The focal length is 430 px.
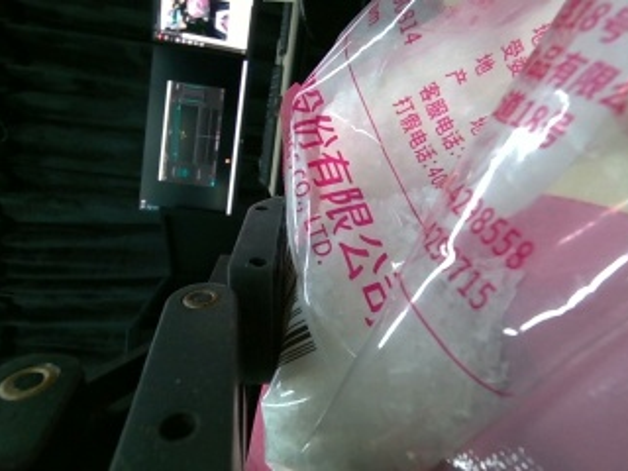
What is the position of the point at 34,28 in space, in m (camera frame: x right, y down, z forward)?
(-1.334, -0.989, 2.036)

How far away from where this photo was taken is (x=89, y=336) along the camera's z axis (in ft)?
7.658

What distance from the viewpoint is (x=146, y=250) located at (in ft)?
7.405

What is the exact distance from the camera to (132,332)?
1596mm

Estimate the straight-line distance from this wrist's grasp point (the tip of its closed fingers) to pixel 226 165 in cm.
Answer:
175.1

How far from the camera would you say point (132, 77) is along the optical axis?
6.839ft

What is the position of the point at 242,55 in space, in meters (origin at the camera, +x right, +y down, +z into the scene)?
(-0.289, -0.728, 1.727)

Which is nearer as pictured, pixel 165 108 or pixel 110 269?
pixel 165 108

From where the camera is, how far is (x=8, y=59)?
2.061 meters

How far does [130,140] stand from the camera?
2.142m

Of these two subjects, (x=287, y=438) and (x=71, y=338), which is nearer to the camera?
(x=287, y=438)

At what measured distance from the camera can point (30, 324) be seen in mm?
2321

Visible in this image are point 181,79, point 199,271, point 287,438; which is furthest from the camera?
point 199,271

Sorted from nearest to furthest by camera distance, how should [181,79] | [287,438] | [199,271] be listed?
[287,438], [181,79], [199,271]

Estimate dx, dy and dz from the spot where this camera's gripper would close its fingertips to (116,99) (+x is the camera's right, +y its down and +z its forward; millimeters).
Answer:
(-982, -680, 1990)

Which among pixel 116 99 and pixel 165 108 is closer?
pixel 165 108

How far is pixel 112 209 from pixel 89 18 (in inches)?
36.06

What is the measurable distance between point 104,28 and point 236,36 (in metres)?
0.758

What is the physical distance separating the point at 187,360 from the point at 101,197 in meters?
2.400

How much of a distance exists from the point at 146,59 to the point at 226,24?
0.552 metres

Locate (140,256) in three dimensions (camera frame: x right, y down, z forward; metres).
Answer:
(-0.918, 0.109, 2.263)

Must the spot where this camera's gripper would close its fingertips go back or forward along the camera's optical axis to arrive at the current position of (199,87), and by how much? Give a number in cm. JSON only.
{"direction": "forward", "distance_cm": 163.4}

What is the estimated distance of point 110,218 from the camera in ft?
7.284

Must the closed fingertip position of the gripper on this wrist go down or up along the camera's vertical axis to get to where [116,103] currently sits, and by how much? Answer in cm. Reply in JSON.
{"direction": "up", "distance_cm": 66.2}

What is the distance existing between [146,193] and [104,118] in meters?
0.605

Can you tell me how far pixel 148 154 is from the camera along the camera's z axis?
1783 millimetres

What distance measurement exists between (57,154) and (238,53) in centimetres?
111.9
